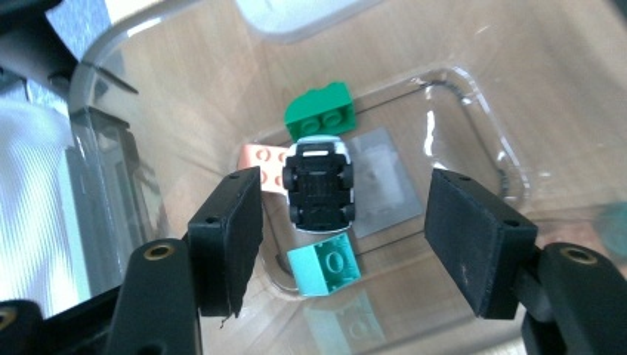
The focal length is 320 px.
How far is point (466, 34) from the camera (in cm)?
25.1
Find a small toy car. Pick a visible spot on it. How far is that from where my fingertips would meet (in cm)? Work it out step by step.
Where the fingertips would meet: pixel (338, 195), depth ≈ 11.2 cm
Small toy car: pixel (318, 166), depth ≈ 19.3 cm
Ahead = object depth - fingertip depth = 19.3 - 11.2 = 8.1 cm
Right of the fingertips ≈ -0.5 cm
Down from the fingertips ≈ -1.3 cm
Straight-line distance = √(ahead² + right² + down²) = √(8.1² + (-0.5)² + (-1.3)²) = 8.2 cm
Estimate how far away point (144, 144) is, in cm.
15.9
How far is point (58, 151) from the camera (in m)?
0.28
